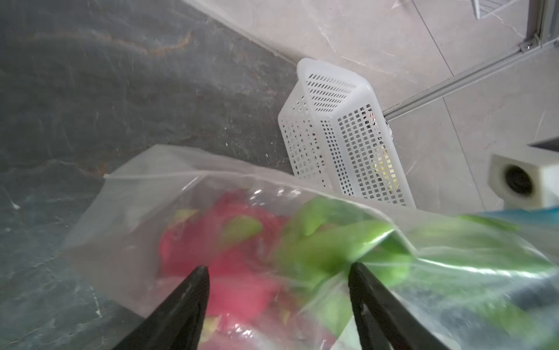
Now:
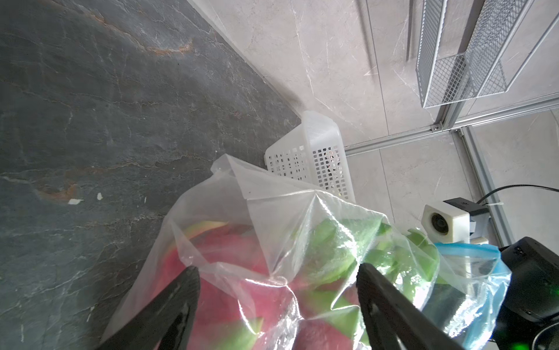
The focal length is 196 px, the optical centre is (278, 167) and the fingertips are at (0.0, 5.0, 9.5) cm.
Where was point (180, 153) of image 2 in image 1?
[189, 133]
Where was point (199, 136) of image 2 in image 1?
[206, 116]
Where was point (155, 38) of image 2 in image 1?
[156, 41]
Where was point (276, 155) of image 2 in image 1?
[290, 126]
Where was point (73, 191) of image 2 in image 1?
[105, 168]
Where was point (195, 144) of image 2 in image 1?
[203, 124]
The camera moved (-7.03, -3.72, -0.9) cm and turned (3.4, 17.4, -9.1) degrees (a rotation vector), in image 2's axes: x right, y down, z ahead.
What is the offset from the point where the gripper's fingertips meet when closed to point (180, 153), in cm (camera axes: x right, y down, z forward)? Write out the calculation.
In image 1: (189, 133)
Lens distortion: small
Without the rotation = (189, 133) rotated by (-3.4, -17.4, 9.1) degrees = (112, 117)
Shift in x = 112 − 180 = -68 px
Pixels from centre = 112 − 278 = -166 px
Depth = (focal length × move right − pixels from centre × move ahead) / shift = (196 × (-7.03) − (-166) × (-0.9)) / (-68) = (-1377.88 − 149.4) / (-68) = -1527.28 / (-68) = 22.5 cm
Right of the camera ≈ -11.4 cm
Down from the camera ≈ -1.5 cm
From the fingertips = (right, down, depth) − fingertips = (-11.4, -1.5, 22.5) − (0.0, 5.0, 9.5) = (-11.4, -6.5, 13.0) cm
Would closing now pinch that exact spot? no
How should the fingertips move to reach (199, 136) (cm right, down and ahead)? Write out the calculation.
In image 1: (206, 116)
Lens distortion: small
Without the rotation = (206, 116) rotated by (-3.4, -17.4, 9.1) degrees = (140, 103)
Shift in x = 140 − 199 = -59 px
Pixels from centre = 140 − 278 = -138 px
Depth = (focal length × move right − pixels from centre × move ahead) / shift = (196 × (-7.03) − (-138) × (-0.9)) / (-59) = (-1377.88 − 124.2) / (-59) = -1502.08 / (-59) = 25.5 cm
Right of the camera ≈ -10.3 cm
Down from the camera ≈ -3.8 cm
From the fingertips = (right, down, depth) − fingertips = (-10.3, -3.8, 25.5) − (0.0, 5.0, 9.5) = (-10.3, -8.8, 16.0) cm
Would closing now pinch that exact spot? no
